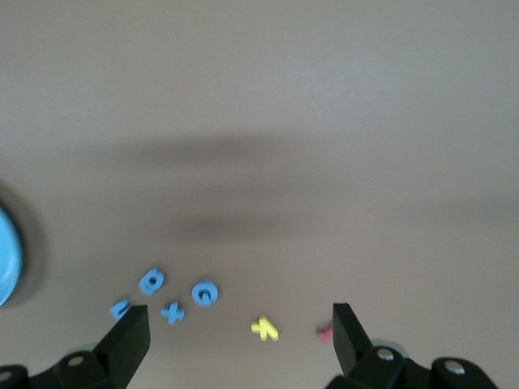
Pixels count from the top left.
Which way should the gripper move sideways to get away from the blue cross-shaped letter located at (172, 312), left or right?
(A) left (B) right
(B) right
Regarding the picture, is the blue cross-shaped letter located at (172, 312) down or up from the blue plate located at (10, 238)?
(A) up (B) down
(B) down
In terms of horizontal position, does the gripper sit left of the blue plate located at (10, 238)?
(A) No (B) Yes
(A) No
